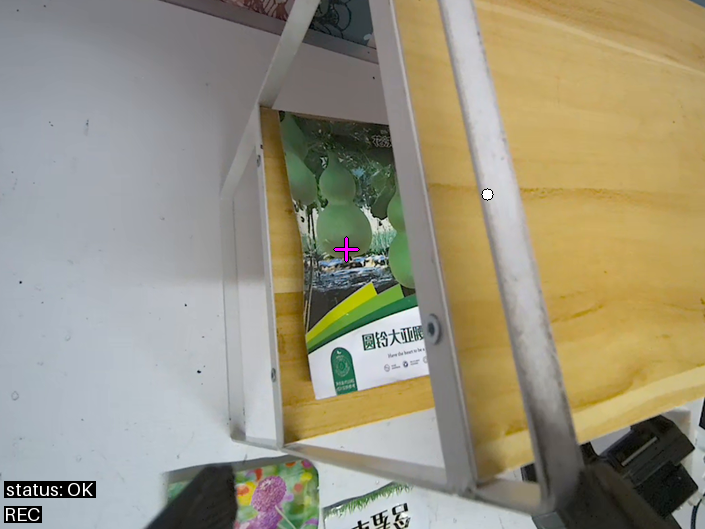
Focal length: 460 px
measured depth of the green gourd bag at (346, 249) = 11.9 in
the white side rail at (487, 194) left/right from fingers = Right by 0.8 in
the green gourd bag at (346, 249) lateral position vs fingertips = Left by 1.5 in
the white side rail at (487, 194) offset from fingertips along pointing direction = 1.4 in
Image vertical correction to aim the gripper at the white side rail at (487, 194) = Up
